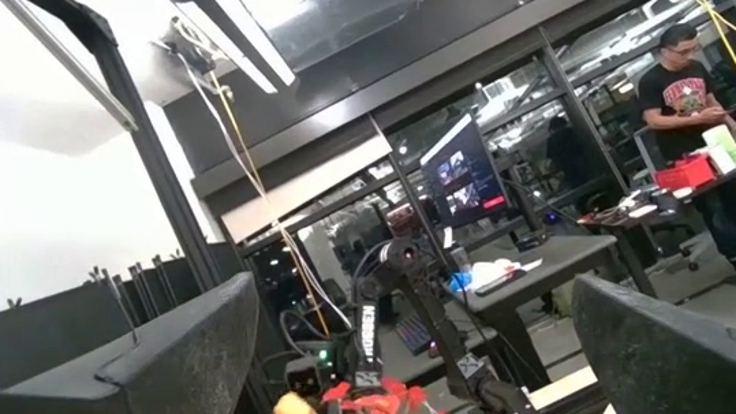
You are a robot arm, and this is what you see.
the point at column 122, row 166 distance from lens = 3.65 meters
the point at column 421, row 209 minus the point at column 380, row 279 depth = 2.75 meters
the point at column 380, row 150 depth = 3.50 meters
the point at column 609, row 191 z-depth = 3.36 meters
the point at column 130, row 234 distance from lens = 3.31 meters
d(the point at column 52, row 73, the point at column 609, row 191) = 4.00 meters
the point at column 52, row 73 distance from lens = 2.88 meters
distance between the point at column 380, row 150 and the point at column 421, row 209 = 0.57 meters
